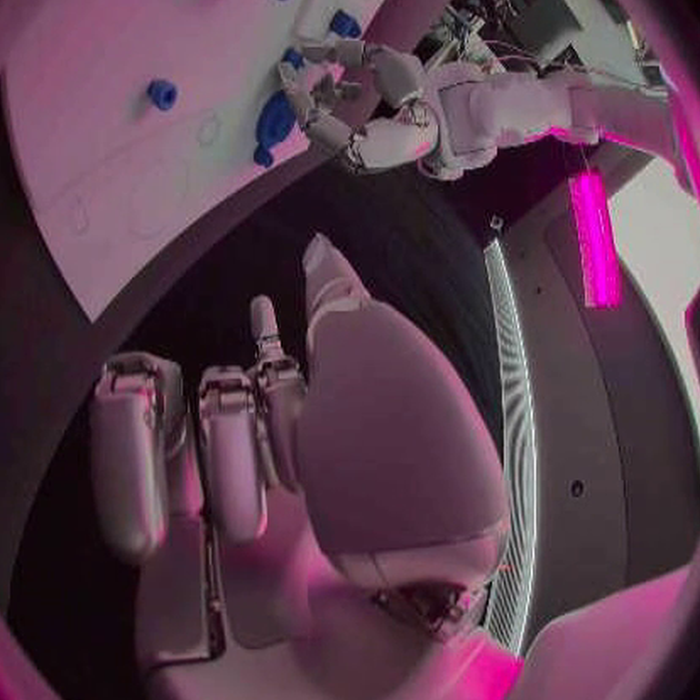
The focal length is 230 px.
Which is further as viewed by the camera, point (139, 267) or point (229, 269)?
point (229, 269)

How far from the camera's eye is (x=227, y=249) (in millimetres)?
307

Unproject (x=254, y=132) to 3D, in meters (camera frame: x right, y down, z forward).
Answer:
(-0.100, -0.189, 0.188)

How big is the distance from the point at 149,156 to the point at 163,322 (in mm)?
182

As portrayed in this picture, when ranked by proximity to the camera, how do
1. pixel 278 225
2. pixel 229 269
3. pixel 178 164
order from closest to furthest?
pixel 178 164
pixel 229 269
pixel 278 225

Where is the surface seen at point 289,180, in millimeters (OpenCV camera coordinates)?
(-126, -296, 428)

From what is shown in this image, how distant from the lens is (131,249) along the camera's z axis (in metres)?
0.125

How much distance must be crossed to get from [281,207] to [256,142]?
20.8 cm

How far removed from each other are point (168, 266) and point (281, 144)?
20.6 cm

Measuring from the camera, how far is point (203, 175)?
0.529ft

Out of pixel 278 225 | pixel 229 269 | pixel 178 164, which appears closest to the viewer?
pixel 178 164

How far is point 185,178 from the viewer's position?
14.1 cm

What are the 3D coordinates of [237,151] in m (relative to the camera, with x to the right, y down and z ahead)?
(-0.116, -0.169, 0.185)

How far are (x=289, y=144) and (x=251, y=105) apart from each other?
150 mm

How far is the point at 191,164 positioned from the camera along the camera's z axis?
13.9 cm

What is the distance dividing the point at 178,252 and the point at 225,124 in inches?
5.97

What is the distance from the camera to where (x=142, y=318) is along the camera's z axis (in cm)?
20.3

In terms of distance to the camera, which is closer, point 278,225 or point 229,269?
point 229,269

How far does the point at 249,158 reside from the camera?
213mm

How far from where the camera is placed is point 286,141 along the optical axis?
268 millimetres

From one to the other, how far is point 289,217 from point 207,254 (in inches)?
7.68

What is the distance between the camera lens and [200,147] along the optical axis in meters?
0.135
